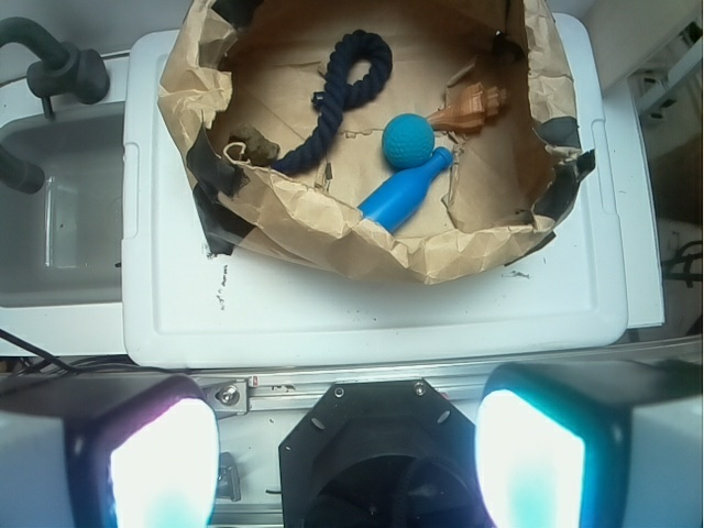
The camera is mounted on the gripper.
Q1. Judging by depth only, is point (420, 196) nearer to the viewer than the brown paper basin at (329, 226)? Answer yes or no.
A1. No.

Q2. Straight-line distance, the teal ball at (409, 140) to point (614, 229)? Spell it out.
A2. Nineteen centimetres.

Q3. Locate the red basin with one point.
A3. Red basin not found.

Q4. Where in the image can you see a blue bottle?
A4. (405, 190)

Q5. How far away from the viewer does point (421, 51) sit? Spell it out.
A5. Thirty centimetres.

